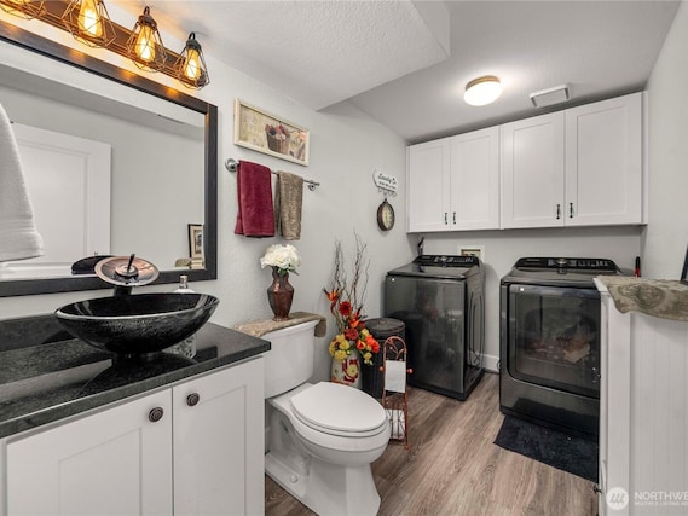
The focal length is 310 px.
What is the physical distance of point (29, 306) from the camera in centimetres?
104

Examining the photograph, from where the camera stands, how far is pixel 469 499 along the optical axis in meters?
1.53

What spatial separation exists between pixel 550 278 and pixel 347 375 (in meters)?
1.56

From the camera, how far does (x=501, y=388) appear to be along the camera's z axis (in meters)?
2.31

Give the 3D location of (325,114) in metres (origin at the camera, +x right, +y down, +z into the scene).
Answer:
(-0.14, -1.04, 2.22)

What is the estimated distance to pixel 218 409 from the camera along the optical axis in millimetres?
964

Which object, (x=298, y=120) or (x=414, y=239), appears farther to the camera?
(x=414, y=239)

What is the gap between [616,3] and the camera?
4.83ft

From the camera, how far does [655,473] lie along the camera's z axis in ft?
3.21

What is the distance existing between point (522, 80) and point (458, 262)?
1510mm

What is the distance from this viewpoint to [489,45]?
1.75m

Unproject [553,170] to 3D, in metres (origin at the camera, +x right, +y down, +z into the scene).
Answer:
(1.61, -0.68, 2.47)

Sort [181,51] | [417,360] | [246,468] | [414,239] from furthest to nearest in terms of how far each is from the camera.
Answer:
[414,239], [417,360], [181,51], [246,468]

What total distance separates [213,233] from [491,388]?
8.44 ft

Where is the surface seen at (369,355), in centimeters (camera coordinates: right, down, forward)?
(17, 68, 214)

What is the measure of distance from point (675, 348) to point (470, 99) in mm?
1841

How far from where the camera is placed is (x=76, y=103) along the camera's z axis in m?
1.14

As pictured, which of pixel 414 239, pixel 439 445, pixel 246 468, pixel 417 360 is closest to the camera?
pixel 246 468

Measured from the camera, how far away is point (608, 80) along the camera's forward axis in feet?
6.98

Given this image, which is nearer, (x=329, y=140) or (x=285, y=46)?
(x=285, y=46)

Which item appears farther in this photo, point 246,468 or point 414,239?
point 414,239

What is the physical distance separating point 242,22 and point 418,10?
0.76 meters

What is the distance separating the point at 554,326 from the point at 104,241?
2677 millimetres
